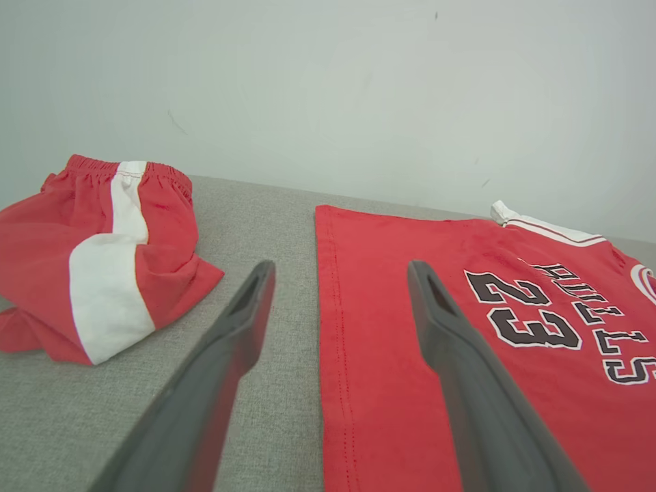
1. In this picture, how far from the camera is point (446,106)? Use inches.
21.5 in
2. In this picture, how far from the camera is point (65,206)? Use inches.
10.5 in
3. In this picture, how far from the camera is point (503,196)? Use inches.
25.1 in
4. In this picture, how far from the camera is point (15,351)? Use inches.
7.5 in
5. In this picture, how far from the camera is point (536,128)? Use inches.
22.2 in
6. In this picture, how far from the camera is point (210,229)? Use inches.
12.6 in
